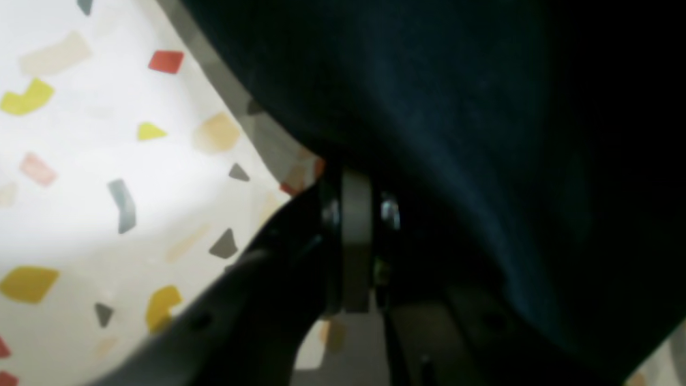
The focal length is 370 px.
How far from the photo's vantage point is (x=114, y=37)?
10.2cm

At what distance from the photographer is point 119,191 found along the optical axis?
0.332 ft

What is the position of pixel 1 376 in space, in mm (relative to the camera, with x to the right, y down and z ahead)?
(-87, 47, 95)

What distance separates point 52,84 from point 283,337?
8.9 centimetres

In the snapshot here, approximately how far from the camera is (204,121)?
0.348 ft

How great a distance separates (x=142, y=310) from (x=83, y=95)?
60 millimetres

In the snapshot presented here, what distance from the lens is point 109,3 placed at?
0.102 meters

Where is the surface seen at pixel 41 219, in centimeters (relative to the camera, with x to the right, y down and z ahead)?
(-7.8, 0.7, 9.8)

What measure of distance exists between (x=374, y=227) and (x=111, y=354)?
0.078 meters

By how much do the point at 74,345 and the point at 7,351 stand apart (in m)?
0.016

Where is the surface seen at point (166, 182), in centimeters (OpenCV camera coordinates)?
(-4.8, -0.3, 10.4)

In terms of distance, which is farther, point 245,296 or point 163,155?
point 163,155

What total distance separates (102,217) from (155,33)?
2.06 inches

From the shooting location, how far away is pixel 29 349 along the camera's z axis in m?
0.097

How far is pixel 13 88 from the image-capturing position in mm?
98

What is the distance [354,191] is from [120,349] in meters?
0.076

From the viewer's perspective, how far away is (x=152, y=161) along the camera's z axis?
103 mm

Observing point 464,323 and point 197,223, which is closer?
point 464,323

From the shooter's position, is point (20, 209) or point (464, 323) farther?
point (20, 209)

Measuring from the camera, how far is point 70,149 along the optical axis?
0.099 m

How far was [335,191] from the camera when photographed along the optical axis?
9.7 cm
